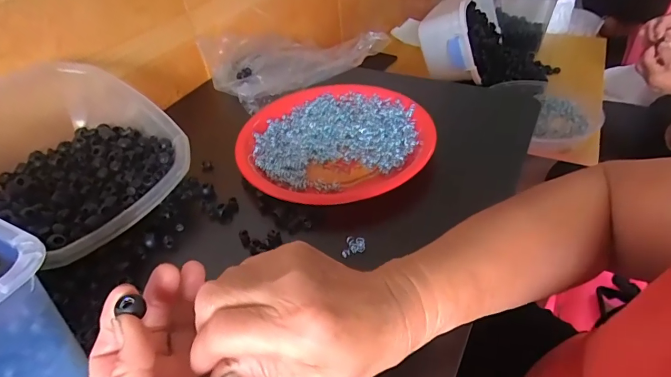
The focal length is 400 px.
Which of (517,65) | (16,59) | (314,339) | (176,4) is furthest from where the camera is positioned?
(517,65)

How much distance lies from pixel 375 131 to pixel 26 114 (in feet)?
1.292

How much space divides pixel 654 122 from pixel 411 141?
938 millimetres

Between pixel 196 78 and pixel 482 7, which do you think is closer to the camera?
pixel 196 78

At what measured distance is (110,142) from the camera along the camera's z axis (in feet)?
1.441

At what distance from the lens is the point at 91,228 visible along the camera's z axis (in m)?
0.358

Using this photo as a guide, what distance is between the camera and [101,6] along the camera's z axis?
49.8 centimetres

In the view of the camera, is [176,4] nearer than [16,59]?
No

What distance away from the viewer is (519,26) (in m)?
1.177

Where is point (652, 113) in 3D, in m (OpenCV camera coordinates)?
(0.847, -0.201, 1.070)

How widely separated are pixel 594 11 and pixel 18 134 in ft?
7.008

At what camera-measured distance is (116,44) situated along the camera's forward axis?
0.532 meters

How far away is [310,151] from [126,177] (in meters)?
0.199

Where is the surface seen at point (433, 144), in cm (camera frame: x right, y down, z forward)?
(10.8, -4.9, 44.2)

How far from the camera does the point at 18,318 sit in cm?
21.9

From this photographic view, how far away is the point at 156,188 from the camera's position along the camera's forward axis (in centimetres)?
39.9

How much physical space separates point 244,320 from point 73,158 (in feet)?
1.134

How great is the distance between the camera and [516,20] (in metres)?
1.195

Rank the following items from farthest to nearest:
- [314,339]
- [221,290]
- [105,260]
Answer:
[105,260], [221,290], [314,339]

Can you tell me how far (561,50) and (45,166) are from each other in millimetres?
1236

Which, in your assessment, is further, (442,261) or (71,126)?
(71,126)

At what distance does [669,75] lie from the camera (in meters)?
0.772

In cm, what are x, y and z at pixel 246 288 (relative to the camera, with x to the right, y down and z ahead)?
(-4.7, 5.2, 21.0)
